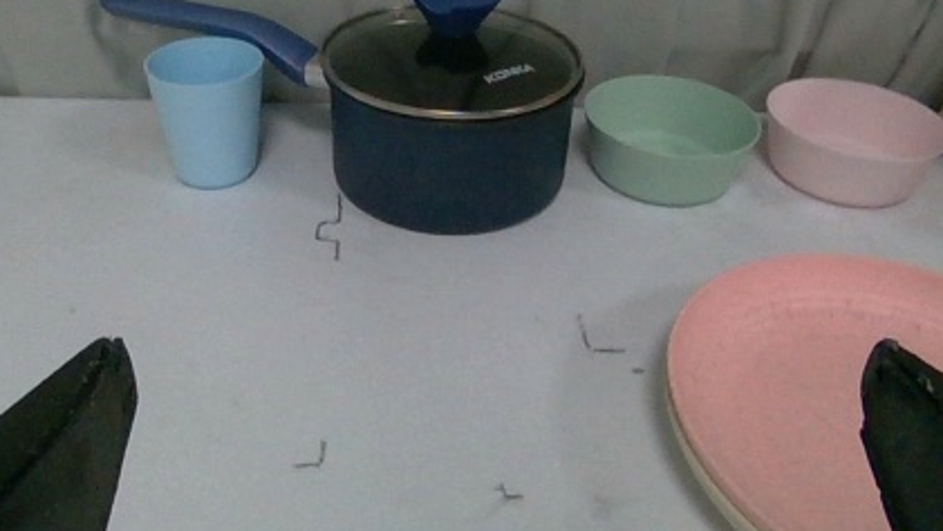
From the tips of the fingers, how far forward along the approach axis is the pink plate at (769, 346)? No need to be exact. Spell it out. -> Twenty-eight centimetres.
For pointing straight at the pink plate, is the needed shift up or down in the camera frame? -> Down.
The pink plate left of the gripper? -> No.
